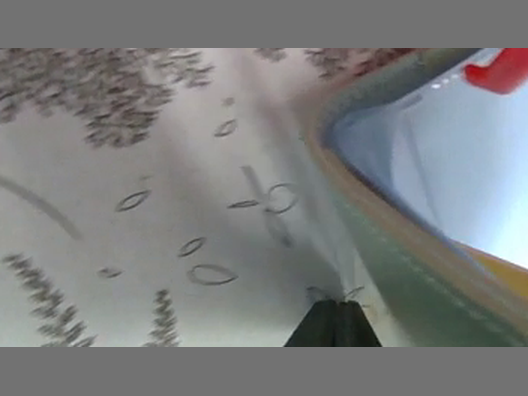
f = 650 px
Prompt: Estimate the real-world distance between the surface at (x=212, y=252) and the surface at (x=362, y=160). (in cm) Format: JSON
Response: {"estimate_cm": 4}

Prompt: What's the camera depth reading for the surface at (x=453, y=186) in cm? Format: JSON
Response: {"estimate_cm": 15}

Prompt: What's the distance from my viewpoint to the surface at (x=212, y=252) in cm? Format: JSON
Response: {"estimate_cm": 13}

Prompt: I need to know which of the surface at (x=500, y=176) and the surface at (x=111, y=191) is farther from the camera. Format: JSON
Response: {"estimate": "surface at (x=500, y=176)"}

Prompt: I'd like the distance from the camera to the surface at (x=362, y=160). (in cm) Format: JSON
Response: {"estimate_cm": 13}

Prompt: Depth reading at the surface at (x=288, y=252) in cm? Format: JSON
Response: {"estimate_cm": 14}

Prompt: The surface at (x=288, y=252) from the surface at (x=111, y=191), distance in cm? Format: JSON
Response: {"estimate_cm": 4}

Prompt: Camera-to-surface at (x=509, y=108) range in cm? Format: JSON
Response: {"estimate_cm": 15}

